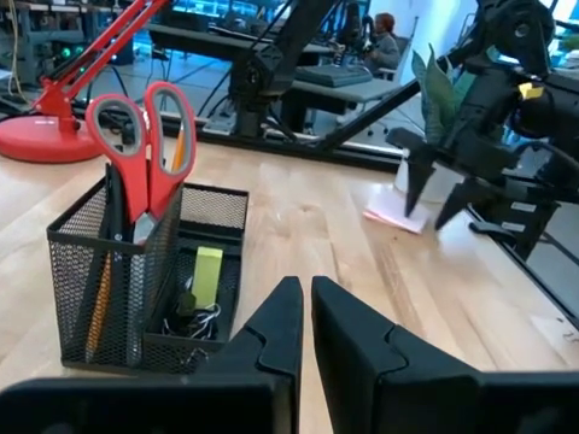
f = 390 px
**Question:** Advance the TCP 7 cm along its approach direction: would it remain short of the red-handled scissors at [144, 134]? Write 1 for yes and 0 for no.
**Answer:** 1

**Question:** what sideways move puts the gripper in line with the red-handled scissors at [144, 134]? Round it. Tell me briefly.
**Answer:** 9 cm to the left.

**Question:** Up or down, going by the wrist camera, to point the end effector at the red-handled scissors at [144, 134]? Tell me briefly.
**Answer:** Looks like up.

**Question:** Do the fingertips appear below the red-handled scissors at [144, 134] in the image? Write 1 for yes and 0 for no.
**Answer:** 1.

